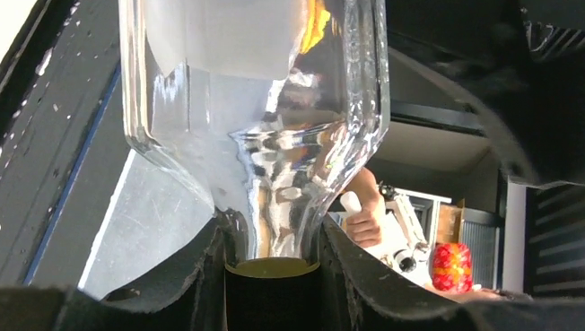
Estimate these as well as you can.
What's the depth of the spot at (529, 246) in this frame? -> 3960 mm
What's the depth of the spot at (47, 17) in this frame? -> 220 mm
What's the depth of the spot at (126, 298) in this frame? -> 65 mm
